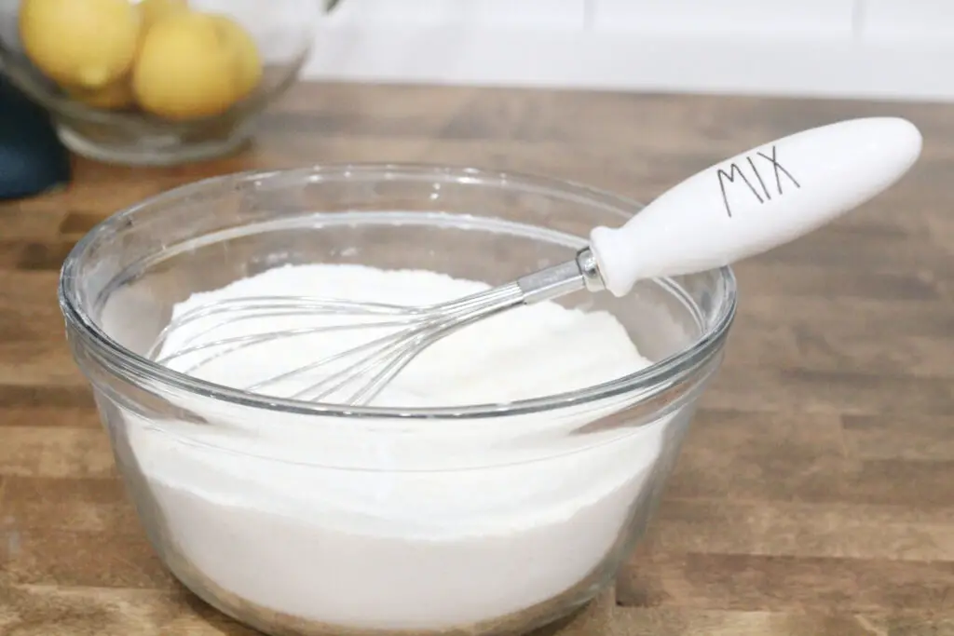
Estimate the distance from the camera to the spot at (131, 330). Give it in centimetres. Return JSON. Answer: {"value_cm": 63.2}
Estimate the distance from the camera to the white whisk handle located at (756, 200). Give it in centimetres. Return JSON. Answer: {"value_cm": 54.6}
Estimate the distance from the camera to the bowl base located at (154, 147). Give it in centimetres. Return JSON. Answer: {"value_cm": 97.5}
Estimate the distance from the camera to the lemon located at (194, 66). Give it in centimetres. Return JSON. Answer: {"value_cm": 91.0}
